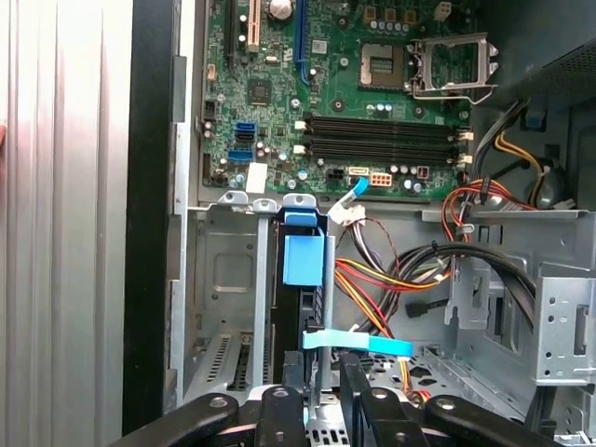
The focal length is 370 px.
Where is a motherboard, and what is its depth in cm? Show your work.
Pixel: (313, 81)
Opposite edges: (205, 88), (469, 101)
Apparent size = √((469 − 205)² + (101 − 88)²) = 264 px
Physical size ≈ 24.1 cm
Distance from the camera = focal length × physical size ÷ apparent size = 370 × 24.1 ÷ 264 = 33.8 cm
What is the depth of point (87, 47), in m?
0.33
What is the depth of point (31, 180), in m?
0.33
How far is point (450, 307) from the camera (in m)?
0.30
